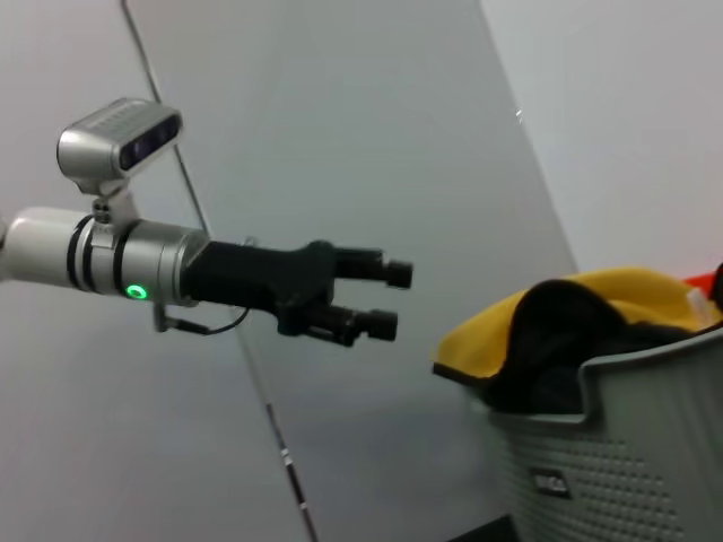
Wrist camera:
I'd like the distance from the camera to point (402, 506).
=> About 76.9 centimetres.
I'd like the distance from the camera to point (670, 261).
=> About 72.9 centimetres.
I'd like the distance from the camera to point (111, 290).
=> About 48.1 centimetres.
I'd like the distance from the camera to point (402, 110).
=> About 82.3 centimetres.
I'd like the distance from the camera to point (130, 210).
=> About 48.1 centimetres.
